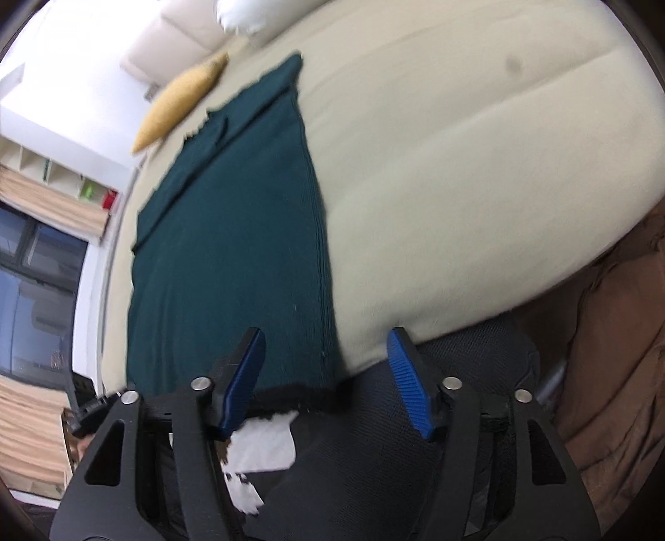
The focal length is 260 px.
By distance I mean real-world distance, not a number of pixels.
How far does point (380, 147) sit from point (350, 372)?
153 millimetres

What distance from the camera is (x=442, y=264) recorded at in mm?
123

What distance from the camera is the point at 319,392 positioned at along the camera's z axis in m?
0.135

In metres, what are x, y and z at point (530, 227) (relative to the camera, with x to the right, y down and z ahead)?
(0.102, -0.021, 0.099)

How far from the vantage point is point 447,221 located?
0.414 feet

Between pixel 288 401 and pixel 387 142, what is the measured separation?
0.188 metres

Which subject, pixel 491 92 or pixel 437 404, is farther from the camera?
pixel 491 92

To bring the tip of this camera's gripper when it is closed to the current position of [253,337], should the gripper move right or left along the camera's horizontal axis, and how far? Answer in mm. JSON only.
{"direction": "left", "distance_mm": 34}

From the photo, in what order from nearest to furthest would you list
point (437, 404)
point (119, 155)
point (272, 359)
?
point (437, 404) → point (272, 359) → point (119, 155)

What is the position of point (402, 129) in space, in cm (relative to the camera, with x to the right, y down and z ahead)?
(5.5, -10.3, 16.3)

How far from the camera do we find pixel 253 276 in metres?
0.193

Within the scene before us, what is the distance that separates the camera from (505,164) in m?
0.112

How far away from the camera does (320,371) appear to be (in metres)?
0.139

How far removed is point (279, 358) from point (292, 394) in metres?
0.026

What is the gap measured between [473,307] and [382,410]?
0.231ft

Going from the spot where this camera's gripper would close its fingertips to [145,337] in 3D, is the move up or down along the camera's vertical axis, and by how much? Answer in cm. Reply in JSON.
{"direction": "down", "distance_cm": 5.1}

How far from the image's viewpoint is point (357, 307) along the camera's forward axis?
0.470 feet

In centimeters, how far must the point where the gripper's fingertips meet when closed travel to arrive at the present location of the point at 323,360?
2.0

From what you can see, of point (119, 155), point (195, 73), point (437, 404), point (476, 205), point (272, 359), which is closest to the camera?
point (437, 404)

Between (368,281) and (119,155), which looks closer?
(368,281)

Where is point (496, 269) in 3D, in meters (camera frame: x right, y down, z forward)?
(0.083, 0.000, 0.107)

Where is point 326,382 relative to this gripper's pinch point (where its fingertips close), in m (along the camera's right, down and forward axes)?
(-0.002, 0.027, 0.006)

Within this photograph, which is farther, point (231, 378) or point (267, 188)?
point (267, 188)

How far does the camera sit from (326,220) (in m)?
0.177

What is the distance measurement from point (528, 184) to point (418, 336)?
4.12 inches

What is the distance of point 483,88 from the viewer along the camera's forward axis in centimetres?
13.0

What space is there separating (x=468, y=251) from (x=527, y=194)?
1.93 inches
